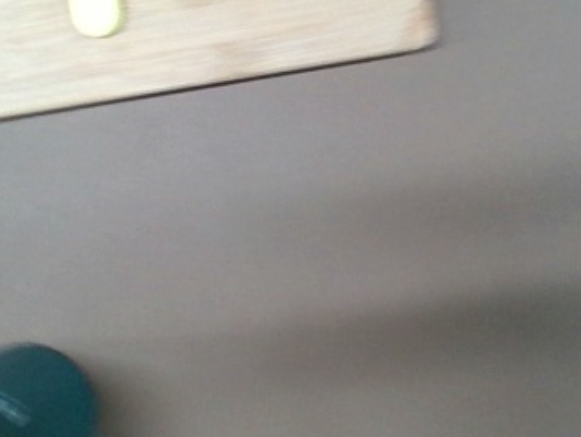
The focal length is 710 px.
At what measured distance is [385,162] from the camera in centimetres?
36.6

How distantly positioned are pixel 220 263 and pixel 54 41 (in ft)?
0.466

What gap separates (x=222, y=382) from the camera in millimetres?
389

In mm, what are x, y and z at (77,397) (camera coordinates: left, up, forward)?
(114, -95, 377)

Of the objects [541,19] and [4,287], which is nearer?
[541,19]

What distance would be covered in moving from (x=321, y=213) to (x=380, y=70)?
0.079m

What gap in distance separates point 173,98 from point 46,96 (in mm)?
64

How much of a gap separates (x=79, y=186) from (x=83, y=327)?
7.8 centimetres

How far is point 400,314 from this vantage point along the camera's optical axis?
378 mm

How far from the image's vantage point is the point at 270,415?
0.390 m

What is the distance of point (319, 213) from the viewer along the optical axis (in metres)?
0.372

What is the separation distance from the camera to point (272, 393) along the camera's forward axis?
0.388m

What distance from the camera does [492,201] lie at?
0.366m

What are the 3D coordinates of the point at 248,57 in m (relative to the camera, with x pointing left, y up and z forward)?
(0.021, 0.079, 0.348)

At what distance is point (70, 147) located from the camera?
373 millimetres

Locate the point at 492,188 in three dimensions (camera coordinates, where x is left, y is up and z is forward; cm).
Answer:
(-10.3, 1.6, 36.5)

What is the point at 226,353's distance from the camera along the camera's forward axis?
15.20 inches

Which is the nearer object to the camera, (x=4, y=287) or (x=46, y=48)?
(x=46, y=48)

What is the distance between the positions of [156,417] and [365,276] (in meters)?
0.140

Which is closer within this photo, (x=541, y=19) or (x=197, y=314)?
(x=541, y=19)
